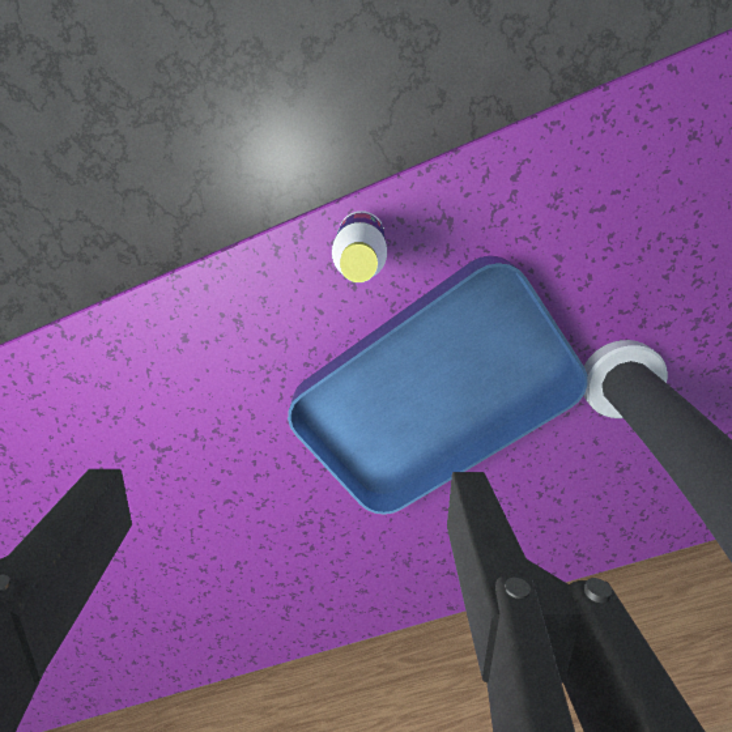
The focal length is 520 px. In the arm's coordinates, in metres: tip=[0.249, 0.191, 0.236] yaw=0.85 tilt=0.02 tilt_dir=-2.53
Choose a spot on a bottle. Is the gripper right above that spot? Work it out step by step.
Bottle: at (360, 246)
Where the gripper would land: (343, 262)
Error right in the image ≈ 0.013 m
Error up in the image ≈ 0.013 m
Image right, in the arm's axes = (cos(yaw), sin(yaw)) = (cos(0.85), sin(0.85)) = (0.660, 0.751)
Image up, in the arm's axes = (-sin(yaw), cos(yaw)) = (-0.751, 0.660)
Move = error right * image right + error up * image up = 0.013 * (0.660, 0.751) + 0.013 * (-0.751, 0.660) = (-0.001, 0.018) m
Goal = tip + move = (0.249, 0.191) + (-0.001, 0.018) = (0.248, 0.209) m
Distance to move = sqrt((-0.001)^2 + 0.018^2) = 0.018 m
Lined up (within 0.02 m)? 0.018 < 0.02, so yes
